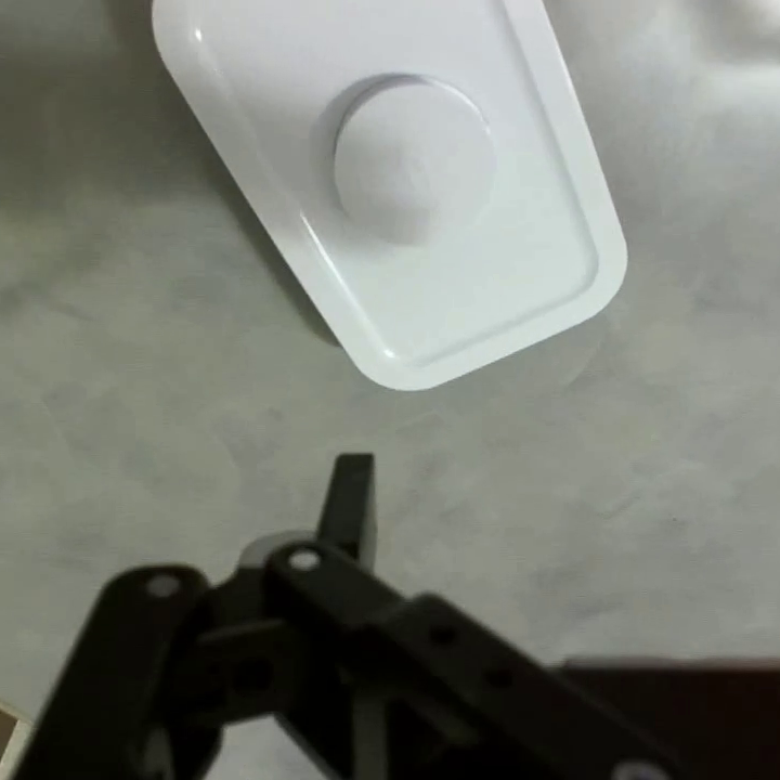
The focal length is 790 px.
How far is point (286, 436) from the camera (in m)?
0.347
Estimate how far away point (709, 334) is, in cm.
33.5
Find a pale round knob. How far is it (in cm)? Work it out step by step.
Pixel: (416, 150)
Edges: (414, 77), (414, 244)
Size in the image = 244 - 77 = 167 px
True size ~ 5.0 cm
Depth = focal length * true size / size in the image = 790 * 5.0 / 167 = 23.7 cm
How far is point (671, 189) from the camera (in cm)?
29.8
